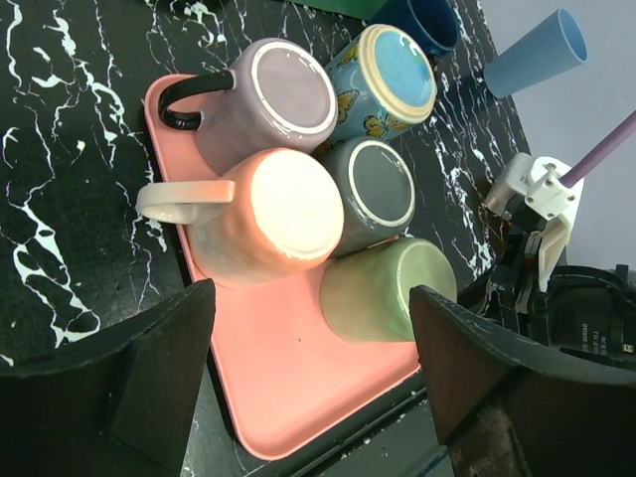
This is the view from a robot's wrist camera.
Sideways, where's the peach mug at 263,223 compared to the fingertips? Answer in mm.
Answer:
Compared with the fingertips, the peach mug at 263,223 sits off to the side by 31 mm left.
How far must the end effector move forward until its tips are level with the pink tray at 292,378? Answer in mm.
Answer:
Moving straight along its axis, the tool tip reaches the level of the pink tray after 38 mm.
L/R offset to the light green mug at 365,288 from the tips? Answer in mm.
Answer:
The left-right offset of the light green mug at 365,288 with respect to the end effector is 37 mm right.
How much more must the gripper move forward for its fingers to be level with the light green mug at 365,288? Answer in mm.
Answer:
Measured along the approach axis, the fingertips are short of the light green mug at 365,288 by 88 mm.
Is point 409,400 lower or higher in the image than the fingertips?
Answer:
Point 409,400 is lower in the image.
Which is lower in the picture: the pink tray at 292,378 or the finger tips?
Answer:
In the picture, the pink tray at 292,378 appears lower than the finger tips.
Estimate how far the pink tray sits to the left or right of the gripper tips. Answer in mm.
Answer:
Laterally, the pink tray lies away from the gripper tips by 20 mm left.
